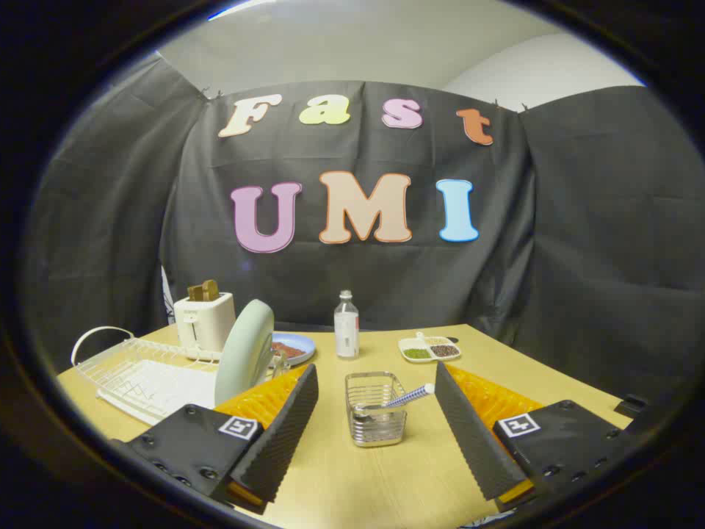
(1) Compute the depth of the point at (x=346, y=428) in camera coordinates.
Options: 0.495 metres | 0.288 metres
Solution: 0.288 metres
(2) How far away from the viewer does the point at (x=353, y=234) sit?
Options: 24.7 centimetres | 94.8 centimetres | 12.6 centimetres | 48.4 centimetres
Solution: 94.8 centimetres
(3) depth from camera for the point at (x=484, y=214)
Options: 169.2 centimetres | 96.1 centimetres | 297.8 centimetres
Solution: 96.1 centimetres
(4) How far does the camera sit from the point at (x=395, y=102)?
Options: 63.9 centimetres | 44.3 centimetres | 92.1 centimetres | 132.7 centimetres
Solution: 92.1 centimetres
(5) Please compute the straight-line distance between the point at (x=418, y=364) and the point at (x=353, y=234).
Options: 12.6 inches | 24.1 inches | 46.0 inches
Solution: 24.1 inches
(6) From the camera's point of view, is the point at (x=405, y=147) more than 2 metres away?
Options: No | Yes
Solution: No
